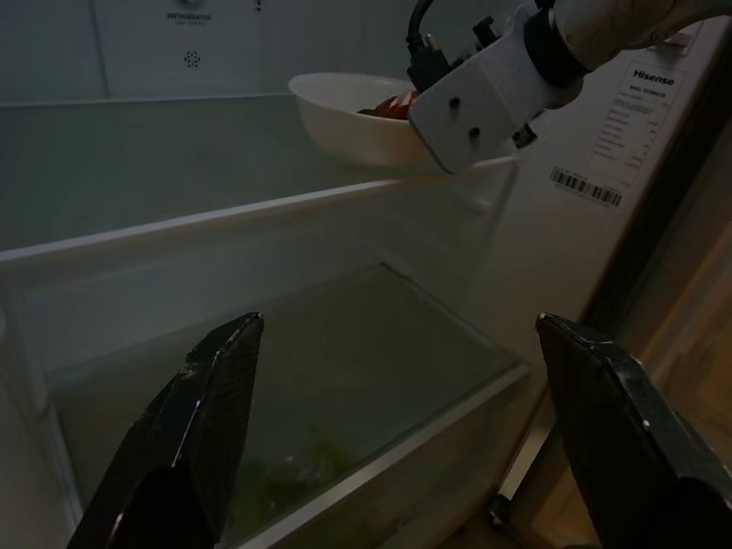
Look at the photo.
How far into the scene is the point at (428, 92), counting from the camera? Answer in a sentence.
Measured from the camera, the point at (428, 92) is 24.7 centimetres away.
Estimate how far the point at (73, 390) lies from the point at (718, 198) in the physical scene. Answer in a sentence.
The direct distance between the point at (718, 198) and the point at (73, 390) works out to 57.7 centimetres.
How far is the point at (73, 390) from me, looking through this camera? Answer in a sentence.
In camera coordinates, the point at (73, 390) has a depth of 41.9 centimetres.
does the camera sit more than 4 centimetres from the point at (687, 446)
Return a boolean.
true
